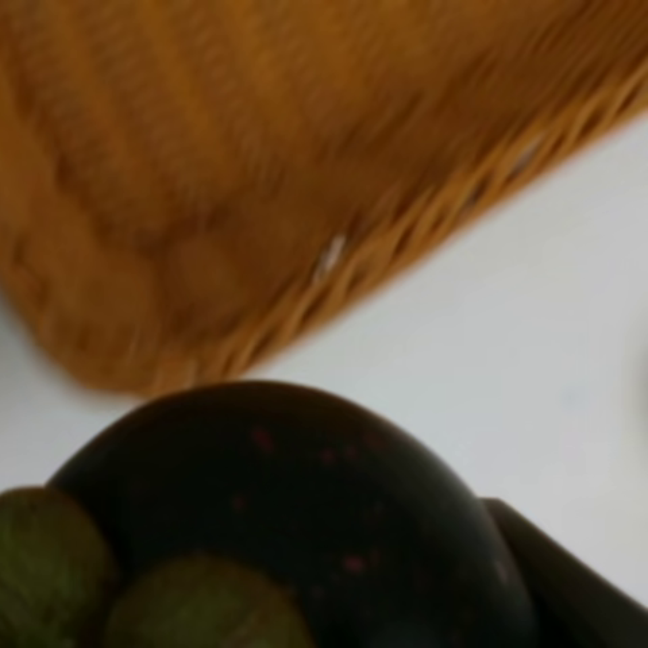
lateral offset of the dark mangosteen at <305, 506> from the gripper fingers? Give it in metres. 0.005 m to the right or so.
Estimate how far from the lens the dark mangosteen at <305, 506> is. Give it in metres. The dark mangosteen at <305, 506> sits about 0.082 m away.
